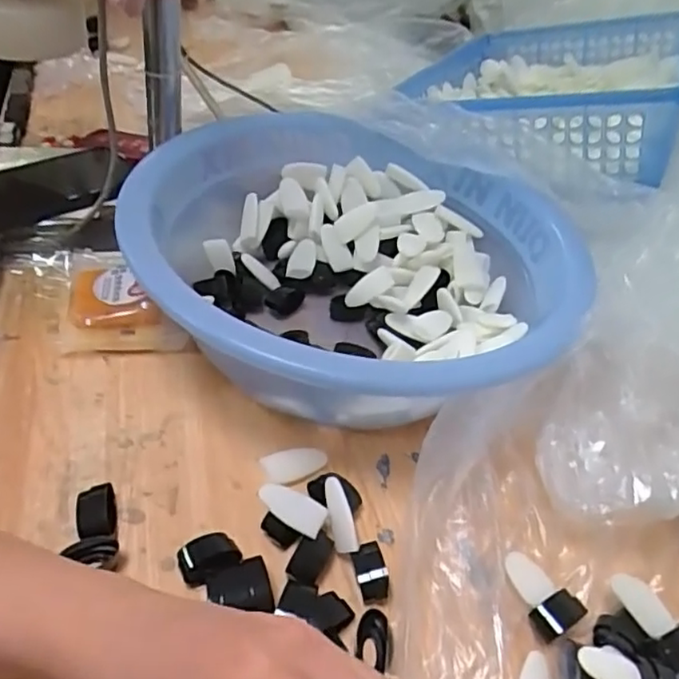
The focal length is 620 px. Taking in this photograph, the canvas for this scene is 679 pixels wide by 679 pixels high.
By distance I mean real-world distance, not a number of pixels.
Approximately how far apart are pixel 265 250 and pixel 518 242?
230 millimetres

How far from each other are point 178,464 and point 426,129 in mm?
374

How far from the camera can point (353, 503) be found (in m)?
0.403

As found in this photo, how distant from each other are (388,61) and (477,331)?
1.861ft

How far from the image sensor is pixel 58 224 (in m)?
0.536

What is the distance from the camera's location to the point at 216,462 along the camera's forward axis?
421mm

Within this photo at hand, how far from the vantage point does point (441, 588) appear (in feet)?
1.199

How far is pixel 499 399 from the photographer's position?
42.2cm

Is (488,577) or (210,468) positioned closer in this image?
(488,577)

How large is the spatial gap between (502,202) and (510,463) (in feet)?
0.906

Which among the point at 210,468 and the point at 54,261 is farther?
the point at 54,261

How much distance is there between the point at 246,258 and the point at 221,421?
0.166 metres

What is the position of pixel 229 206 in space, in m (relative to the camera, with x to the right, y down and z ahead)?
(-0.112, -0.135, 0.633)

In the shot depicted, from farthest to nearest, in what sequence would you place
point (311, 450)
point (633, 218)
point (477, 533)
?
point (633, 218) → point (311, 450) → point (477, 533)

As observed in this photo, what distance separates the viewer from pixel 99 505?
37.2cm

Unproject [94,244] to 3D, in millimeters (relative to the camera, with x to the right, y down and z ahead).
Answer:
(-213, -83, 541)

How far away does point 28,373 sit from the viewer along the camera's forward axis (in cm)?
45.1

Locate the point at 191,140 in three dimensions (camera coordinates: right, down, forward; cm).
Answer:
(-12.6, -17.0, 53.1)

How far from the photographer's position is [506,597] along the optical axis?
0.367 metres

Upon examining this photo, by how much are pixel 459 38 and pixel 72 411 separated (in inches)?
35.00

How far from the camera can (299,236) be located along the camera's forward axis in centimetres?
57.3

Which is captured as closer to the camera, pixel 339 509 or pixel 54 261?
pixel 339 509

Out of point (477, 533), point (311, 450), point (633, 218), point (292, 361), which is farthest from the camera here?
point (633, 218)
